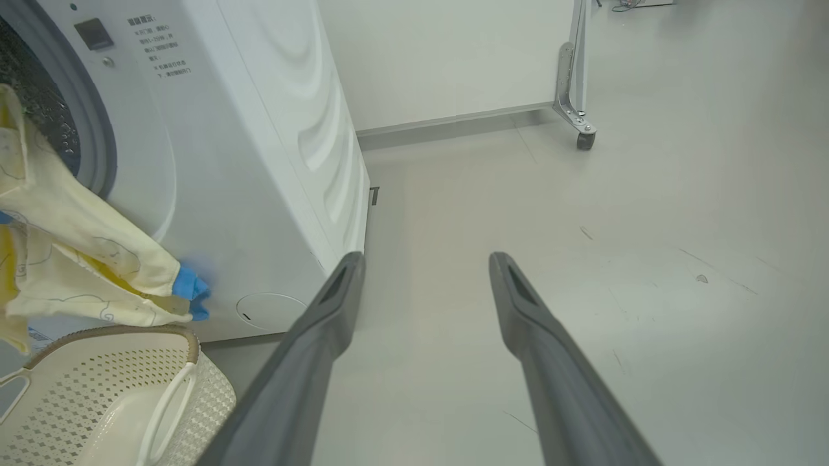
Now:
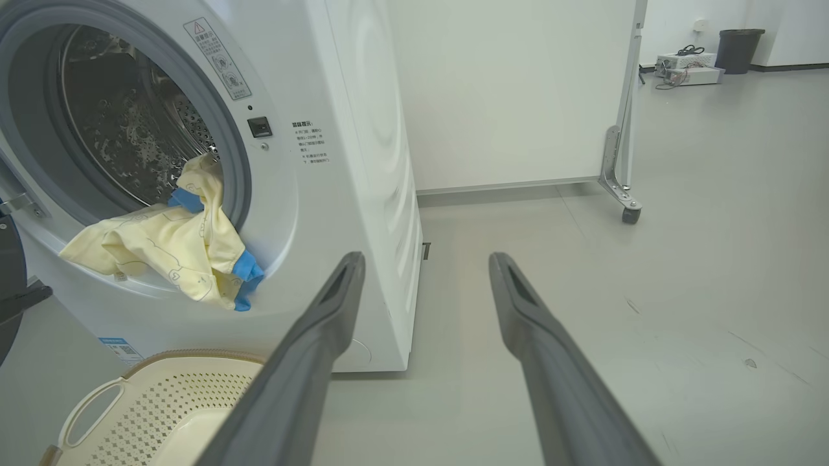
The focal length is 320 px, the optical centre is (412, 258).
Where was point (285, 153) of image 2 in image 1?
[132, 66]
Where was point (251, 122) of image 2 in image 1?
[81, 27]
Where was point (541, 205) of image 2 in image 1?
[495, 138]
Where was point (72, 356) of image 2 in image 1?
out of view
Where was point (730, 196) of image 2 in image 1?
[684, 115]
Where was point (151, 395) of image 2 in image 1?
[67, 382]
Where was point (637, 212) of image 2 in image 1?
[592, 137]
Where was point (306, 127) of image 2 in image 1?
[148, 25]
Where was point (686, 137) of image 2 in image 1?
[641, 58]
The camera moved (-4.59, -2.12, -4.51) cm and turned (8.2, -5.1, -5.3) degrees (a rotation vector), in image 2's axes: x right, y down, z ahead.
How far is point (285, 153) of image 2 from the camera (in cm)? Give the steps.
In image 1: (132, 66)
Lens distortion: too large to triangulate
Depth ≈ 31.0 cm
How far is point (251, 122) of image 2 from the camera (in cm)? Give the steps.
In image 1: (81, 27)
Lens distortion: too large to triangulate
Depth ≈ 29.8 cm
